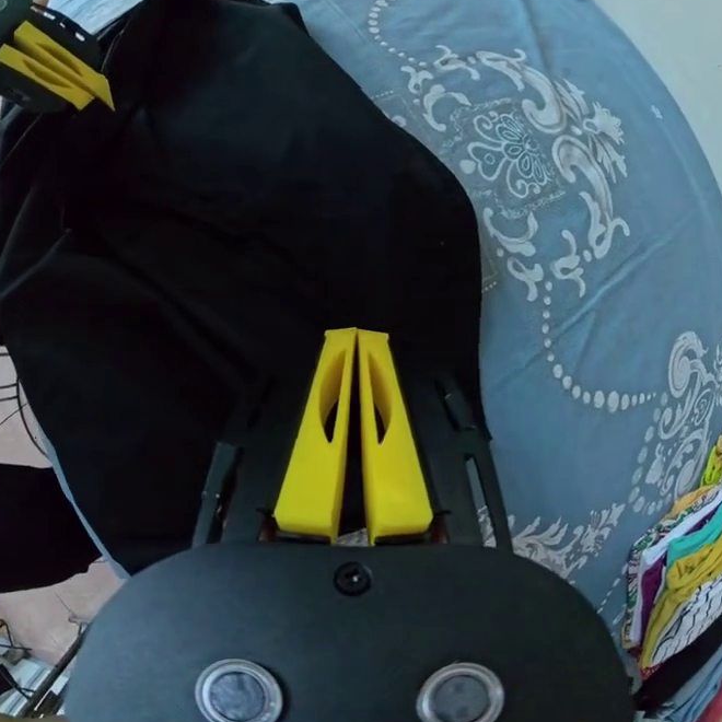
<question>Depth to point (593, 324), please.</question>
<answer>266 millimetres.</answer>
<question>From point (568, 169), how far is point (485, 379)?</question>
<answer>258 millimetres.</answer>
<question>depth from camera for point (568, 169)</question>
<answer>253 millimetres.</answer>
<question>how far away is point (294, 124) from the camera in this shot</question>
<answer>215 millimetres.</answer>
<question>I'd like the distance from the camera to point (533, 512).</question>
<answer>269 millimetres.</answer>
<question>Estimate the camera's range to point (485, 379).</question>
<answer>258 millimetres.</answer>
